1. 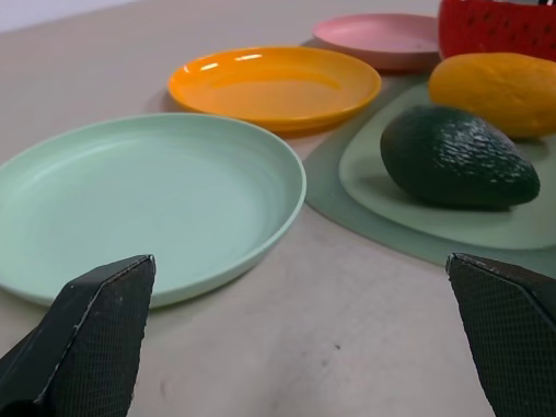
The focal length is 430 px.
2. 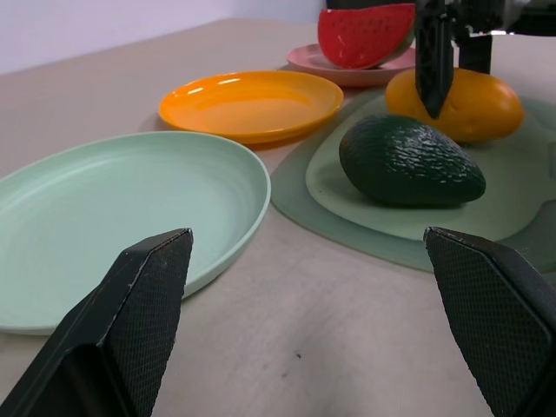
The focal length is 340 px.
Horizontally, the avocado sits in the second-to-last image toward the right.
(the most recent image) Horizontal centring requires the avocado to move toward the left.
